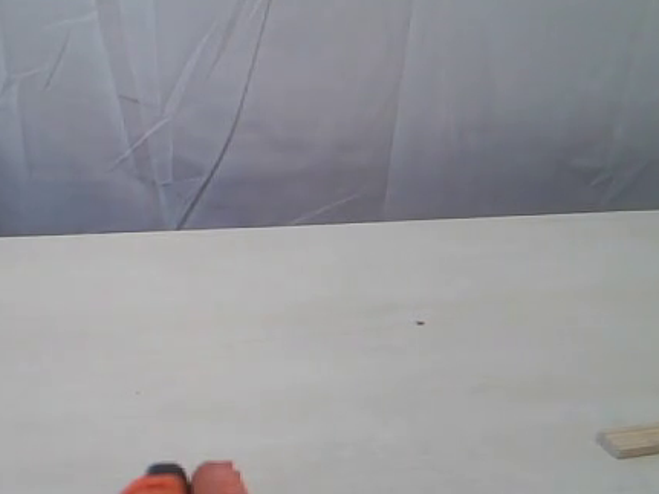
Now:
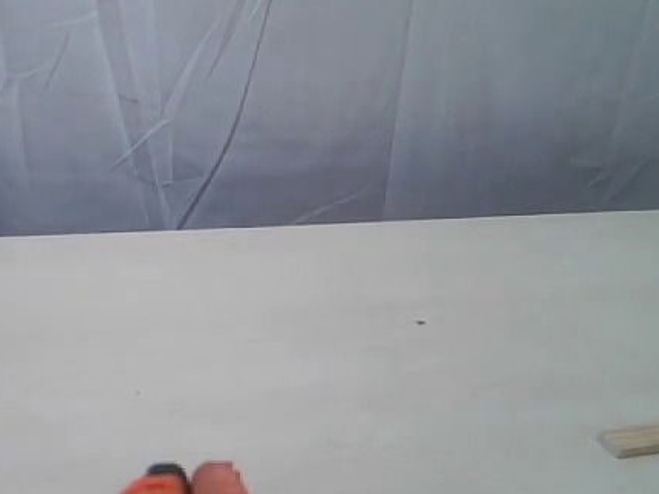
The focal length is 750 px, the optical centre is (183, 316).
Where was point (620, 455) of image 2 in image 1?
[619, 455]
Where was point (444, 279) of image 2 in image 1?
[444, 279]
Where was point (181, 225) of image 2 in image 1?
[181, 225]
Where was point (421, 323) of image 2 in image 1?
[420, 324]
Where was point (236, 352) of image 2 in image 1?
[235, 352]
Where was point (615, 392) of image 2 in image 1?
[615, 392]
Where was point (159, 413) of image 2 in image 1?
[158, 413]
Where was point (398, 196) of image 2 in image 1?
[398, 196]
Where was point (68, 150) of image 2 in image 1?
[67, 150]
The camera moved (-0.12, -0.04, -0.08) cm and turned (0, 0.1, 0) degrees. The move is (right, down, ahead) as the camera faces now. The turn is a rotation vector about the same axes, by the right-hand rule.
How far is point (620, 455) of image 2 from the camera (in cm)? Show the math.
Match in image 1: (619, 455)
Lens distortion: too large to triangulate
Depth by eye: about 42.0 cm
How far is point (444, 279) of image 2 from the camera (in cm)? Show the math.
Match in image 1: (444, 279)
Lens distortion: small
With the camera's turn undone = (444, 279) rotated by (0, -0.1, 0) degrees = (443, 279)
Shift in x = 443 - 444 = -1 px, too small to triangulate
Depth by eye: about 61.4 cm
